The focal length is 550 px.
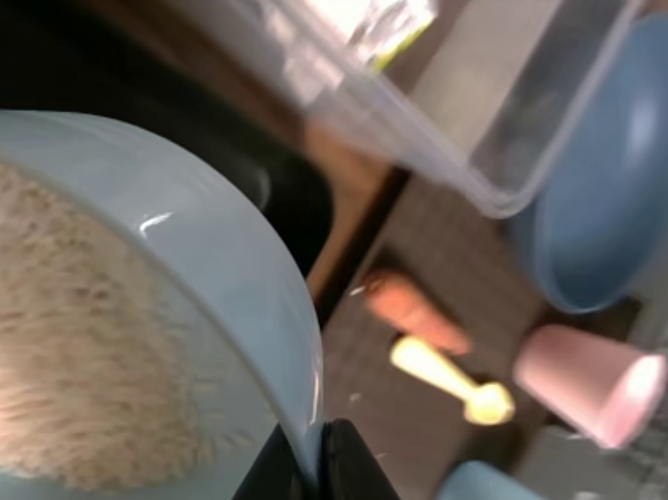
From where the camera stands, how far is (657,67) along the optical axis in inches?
15.54

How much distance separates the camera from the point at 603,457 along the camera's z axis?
49.6 cm

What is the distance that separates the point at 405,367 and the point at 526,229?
0.116 metres

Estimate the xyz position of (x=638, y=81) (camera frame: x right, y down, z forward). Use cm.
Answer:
(22.2, -12.4, 40.6)

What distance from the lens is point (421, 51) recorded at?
0.284 meters

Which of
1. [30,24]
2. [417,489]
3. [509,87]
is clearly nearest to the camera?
[30,24]

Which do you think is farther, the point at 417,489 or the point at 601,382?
the point at 417,489

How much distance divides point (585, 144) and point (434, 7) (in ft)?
0.672

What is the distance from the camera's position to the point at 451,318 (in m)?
0.385

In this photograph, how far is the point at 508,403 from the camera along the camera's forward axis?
0.447m

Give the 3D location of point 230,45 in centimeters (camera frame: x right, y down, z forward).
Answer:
(-4.4, -8.6, 22.7)

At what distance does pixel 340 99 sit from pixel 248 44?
0.152 ft

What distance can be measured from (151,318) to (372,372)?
0.248 m

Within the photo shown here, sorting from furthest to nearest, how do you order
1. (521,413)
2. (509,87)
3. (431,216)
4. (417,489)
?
(521,413) → (417,489) → (431,216) → (509,87)

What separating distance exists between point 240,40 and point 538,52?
0.131 meters

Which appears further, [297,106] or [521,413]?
[521,413]

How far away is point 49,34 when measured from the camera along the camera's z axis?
0.607 ft

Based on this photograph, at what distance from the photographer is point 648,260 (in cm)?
43.4

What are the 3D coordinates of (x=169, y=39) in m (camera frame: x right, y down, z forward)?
(-0.065, -0.083, 0.212)

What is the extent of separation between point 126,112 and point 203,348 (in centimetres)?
12.7

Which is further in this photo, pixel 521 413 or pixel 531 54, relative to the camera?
pixel 521 413

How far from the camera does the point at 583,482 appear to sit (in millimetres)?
498

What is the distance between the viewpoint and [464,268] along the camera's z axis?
1.240ft
